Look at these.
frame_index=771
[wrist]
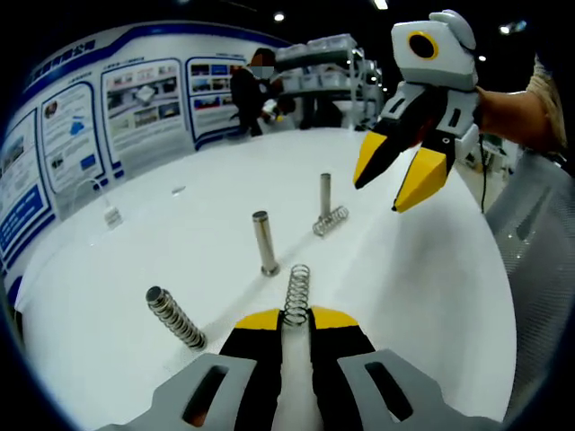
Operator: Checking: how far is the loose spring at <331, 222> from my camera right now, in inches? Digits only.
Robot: 8.7
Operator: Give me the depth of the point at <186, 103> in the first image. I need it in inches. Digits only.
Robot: 63.5
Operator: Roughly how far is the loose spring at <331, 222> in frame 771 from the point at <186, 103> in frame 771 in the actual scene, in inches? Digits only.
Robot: 89.1
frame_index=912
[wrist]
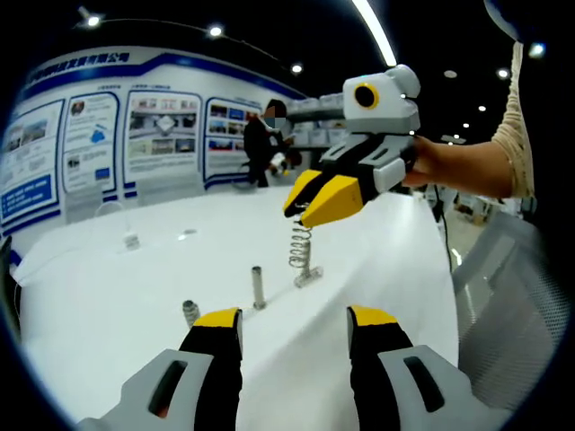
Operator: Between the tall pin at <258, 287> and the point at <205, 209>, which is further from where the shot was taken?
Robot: point at <205, 209>
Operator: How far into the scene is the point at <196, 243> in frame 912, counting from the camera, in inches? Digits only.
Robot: 15.6
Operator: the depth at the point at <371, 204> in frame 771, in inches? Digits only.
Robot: 10.2
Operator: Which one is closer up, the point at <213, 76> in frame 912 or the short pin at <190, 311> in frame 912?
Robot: short pin at <190, 311> in frame 912
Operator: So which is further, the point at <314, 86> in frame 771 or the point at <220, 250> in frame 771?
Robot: point at <314, 86> in frame 771
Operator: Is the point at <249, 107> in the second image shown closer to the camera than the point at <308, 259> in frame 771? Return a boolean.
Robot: false
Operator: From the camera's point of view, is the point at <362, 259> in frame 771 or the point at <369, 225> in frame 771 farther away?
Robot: point at <369, 225> in frame 771
